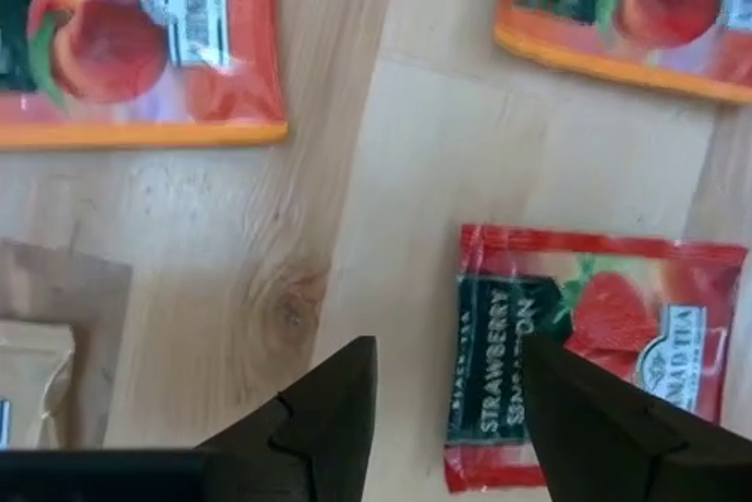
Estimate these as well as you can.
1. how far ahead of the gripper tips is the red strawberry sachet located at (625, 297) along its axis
0.8 in
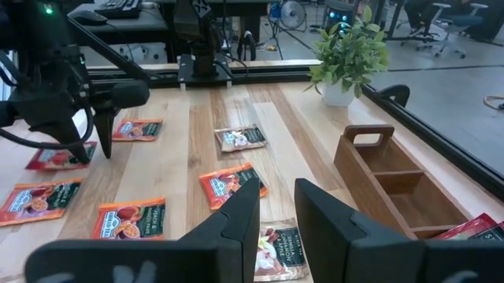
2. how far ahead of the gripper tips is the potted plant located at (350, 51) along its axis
15.3 in
